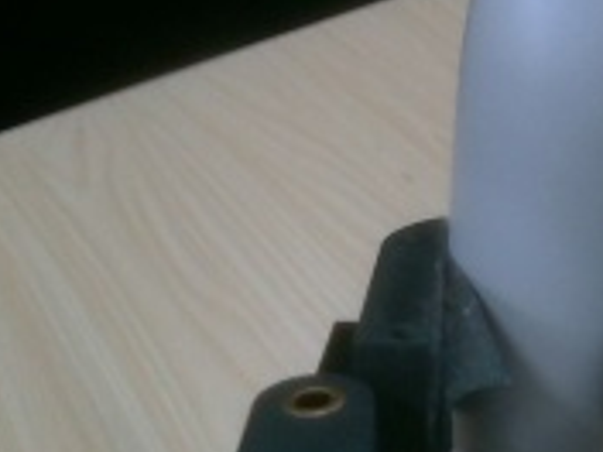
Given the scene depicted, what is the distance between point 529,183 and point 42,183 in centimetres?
42.0

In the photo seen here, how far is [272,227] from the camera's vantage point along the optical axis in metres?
0.413

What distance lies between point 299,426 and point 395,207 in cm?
34.9

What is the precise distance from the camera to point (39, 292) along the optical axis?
0.403 m

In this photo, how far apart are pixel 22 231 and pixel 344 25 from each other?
0.857 ft

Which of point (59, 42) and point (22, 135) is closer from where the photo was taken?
point (22, 135)

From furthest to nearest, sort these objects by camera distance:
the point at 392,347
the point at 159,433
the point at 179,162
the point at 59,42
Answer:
the point at 59,42 → the point at 179,162 → the point at 159,433 → the point at 392,347

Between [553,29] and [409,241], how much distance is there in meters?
0.033

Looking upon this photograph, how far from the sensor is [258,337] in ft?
1.186

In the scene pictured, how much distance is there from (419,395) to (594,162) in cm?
3.2

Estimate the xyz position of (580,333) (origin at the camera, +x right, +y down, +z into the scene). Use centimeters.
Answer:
(3.3, 1.3, 8.4)

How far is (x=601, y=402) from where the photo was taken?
0.284ft

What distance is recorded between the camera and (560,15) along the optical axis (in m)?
0.076

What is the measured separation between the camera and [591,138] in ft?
0.255

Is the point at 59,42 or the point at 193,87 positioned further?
the point at 59,42

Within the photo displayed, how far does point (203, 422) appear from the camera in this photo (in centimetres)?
33.4

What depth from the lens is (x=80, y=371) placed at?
1.192 ft

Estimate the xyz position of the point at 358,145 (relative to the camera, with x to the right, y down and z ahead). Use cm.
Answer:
(3.5, -4.9, 45.3)

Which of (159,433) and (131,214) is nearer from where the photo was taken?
(159,433)

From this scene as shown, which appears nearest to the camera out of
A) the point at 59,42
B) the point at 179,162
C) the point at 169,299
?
the point at 169,299

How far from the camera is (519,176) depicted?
81mm

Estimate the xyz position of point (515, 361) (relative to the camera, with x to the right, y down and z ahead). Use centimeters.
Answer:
(2.6, 1.6, 8.7)

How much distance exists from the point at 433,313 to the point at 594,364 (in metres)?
0.024
